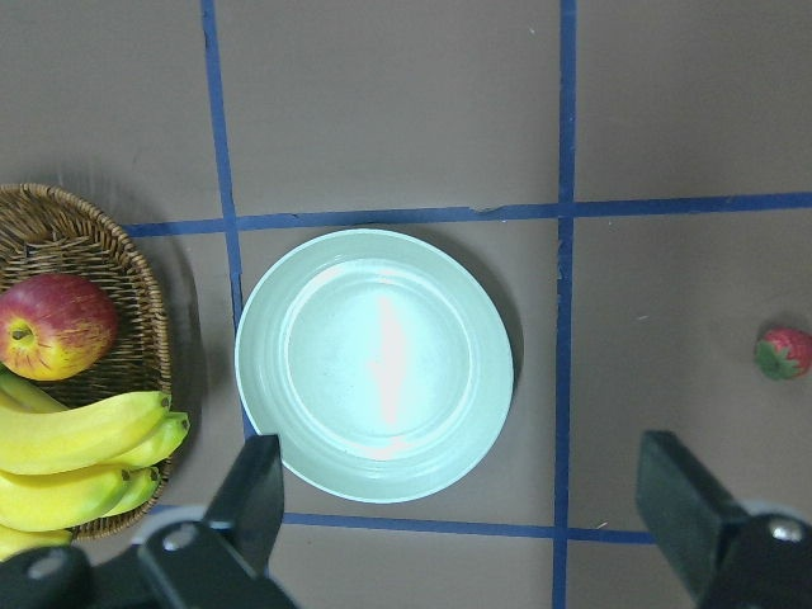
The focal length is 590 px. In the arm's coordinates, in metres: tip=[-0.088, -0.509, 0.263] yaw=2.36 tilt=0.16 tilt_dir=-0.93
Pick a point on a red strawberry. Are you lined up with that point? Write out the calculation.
Red strawberry: pixel (784, 348)
Spot straight below the gripper: (500, 290)
Error right in the picture ≈ 0.175 m
Error up in the picture ≈ -0.030 m
Picture right, in the arm's axes = (cos(yaw), sin(yaw)) = (cos(2.36), sin(2.36)) = (-0.710, 0.704)
Picture up, in the arm's axes = (-sin(yaw), cos(yaw)) = (-0.704, -0.710)
Move = error right * picture right + error up * picture up = 0.175 * (-0.710, 0.704) + (-0.030) * (-0.704, -0.710) = (-0.103, 0.144) m
New position = tip + move = (-0.088, -0.509) + (-0.103, 0.144) = (-0.191, -0.365) m
Length of the move = sqrt((-0.103)^2 + 0.144^2) = 0.177 m
Lined up (within 0.02 m)? 0.177 >= 0.02, so no
